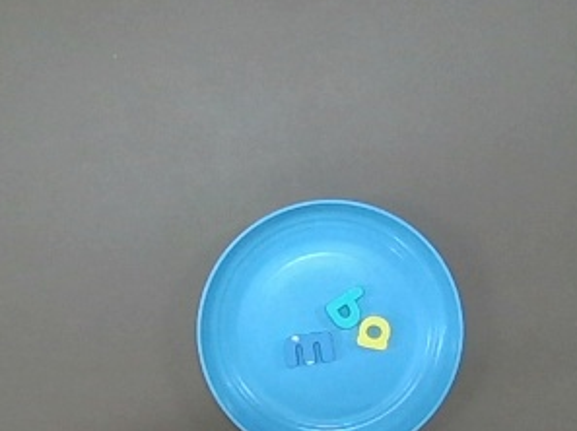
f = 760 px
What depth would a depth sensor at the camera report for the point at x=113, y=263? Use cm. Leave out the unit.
57.6
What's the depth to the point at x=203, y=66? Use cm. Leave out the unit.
58.2
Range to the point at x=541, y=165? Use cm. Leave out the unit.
58.9
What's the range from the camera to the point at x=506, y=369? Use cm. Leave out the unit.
58.3
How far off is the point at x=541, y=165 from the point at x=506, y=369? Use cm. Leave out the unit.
15.8
